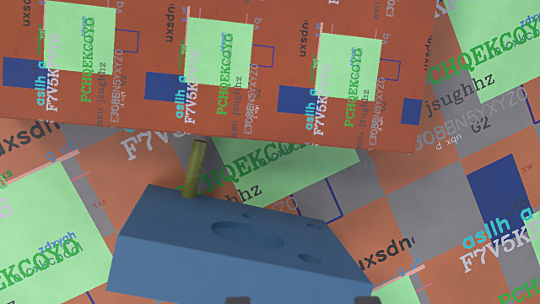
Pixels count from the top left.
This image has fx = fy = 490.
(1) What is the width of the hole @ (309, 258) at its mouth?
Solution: 1.1 cm
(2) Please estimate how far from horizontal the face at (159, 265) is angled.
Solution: 0 degrees
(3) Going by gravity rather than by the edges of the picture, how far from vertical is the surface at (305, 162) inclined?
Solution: 90 degrees
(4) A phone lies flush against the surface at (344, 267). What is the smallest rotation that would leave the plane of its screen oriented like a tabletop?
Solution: 90 degrees
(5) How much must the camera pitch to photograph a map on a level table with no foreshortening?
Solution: 11 degrees
